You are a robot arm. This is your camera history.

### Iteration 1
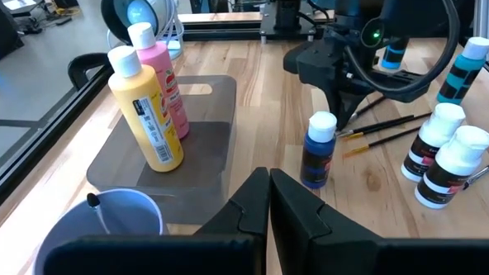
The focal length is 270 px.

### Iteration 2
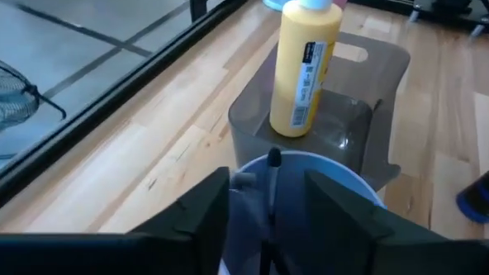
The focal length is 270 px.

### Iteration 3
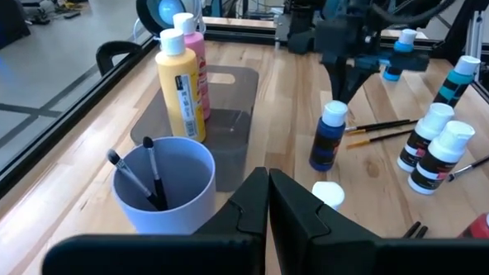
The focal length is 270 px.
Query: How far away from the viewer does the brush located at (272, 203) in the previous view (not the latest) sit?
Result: It's 144 millimetres away.

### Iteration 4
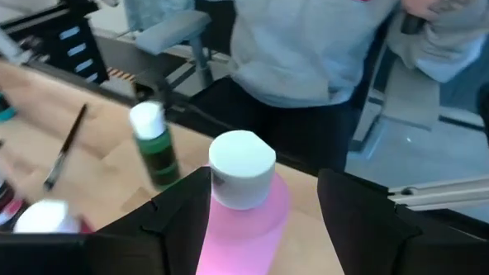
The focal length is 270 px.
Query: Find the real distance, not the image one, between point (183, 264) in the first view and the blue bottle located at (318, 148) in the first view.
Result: About 263 millimetres, straight-line.
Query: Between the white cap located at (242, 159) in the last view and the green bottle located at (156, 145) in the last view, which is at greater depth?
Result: The farther one is the green bottle.

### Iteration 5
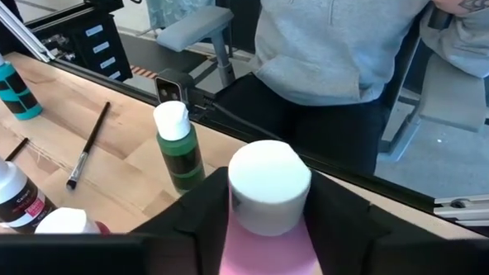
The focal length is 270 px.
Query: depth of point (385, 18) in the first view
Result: Estimated at 238 millimetres.
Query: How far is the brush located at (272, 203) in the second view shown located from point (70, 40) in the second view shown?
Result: Around 2442 millimetres.
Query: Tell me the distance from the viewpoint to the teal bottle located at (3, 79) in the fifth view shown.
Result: About 333 millimetres from the camera.
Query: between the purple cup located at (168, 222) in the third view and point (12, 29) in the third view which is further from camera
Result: I think point (12, 29) in the third view.
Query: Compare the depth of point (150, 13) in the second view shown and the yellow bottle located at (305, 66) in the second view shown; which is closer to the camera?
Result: Should be the yellow bottle located at (305, 66) in the second view shown.
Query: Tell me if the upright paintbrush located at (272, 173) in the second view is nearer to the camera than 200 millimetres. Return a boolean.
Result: True
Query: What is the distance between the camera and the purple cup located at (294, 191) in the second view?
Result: It's about 148 millimetres away.
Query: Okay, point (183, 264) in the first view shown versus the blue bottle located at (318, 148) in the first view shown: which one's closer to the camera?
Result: Pretty sure it's point (183, 264) in the first view shown.
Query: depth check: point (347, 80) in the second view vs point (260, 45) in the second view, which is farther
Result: I'd go with point (260, 45) in the second view.
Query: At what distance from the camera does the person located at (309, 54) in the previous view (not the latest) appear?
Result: I'd say 578 millimetres.
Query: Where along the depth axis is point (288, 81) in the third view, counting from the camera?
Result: Roughly 567 millimetres from the viewpoint.
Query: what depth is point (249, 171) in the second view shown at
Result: Roughly 136 millimetres from the viewpoint.
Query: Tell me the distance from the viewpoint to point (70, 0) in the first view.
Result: Around 3876 millimetres.
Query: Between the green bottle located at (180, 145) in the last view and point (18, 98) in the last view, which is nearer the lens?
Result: The green bottle located at (180, 145) in the last view, by the look of it.
